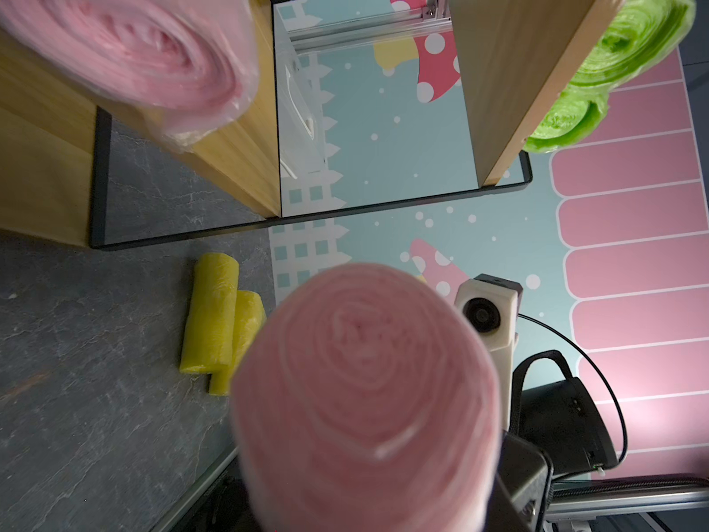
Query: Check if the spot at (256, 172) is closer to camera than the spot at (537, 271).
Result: Yes
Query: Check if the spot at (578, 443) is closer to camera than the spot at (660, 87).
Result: Yes
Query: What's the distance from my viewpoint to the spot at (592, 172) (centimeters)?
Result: 58.7
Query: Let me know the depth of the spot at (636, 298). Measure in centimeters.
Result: 56.9
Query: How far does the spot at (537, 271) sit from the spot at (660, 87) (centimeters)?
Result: 45.5
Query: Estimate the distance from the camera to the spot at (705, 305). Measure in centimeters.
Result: 54.7
